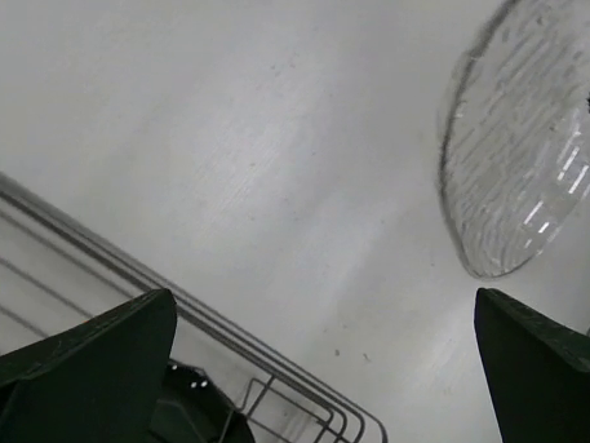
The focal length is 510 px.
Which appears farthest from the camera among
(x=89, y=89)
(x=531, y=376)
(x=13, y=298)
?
(x=89, y=89)

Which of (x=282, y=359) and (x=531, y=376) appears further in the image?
(x=282, y=359)

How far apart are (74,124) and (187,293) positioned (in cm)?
17.6

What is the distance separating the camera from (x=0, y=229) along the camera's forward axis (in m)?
0.439

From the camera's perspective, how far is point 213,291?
0.450 meters

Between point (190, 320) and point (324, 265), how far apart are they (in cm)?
12.8

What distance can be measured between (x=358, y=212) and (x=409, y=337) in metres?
0.127

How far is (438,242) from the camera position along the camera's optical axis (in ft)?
1.571

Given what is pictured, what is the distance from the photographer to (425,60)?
1.652 feet

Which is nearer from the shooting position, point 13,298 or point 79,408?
point 79,408

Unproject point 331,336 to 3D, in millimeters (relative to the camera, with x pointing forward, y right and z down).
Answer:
(456, 33, 105)

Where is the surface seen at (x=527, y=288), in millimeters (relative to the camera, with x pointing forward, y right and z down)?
(483, 232, 67)

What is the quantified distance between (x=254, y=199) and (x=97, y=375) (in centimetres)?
36.3

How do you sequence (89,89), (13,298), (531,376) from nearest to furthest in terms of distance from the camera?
(531,376)
(13,298)
(89,89)

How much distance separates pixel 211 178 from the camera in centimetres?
46.4

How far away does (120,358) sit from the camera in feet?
0.379

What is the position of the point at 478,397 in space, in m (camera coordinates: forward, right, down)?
(0.463, 0.176, 0.168)

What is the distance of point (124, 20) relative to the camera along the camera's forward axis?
47.6 centimetres

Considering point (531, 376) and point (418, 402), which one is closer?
point (531, 376)

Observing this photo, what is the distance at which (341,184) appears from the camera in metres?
0.476

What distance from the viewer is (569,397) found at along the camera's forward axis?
8.0cm

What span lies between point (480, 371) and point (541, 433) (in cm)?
41.0

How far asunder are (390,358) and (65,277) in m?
0.293
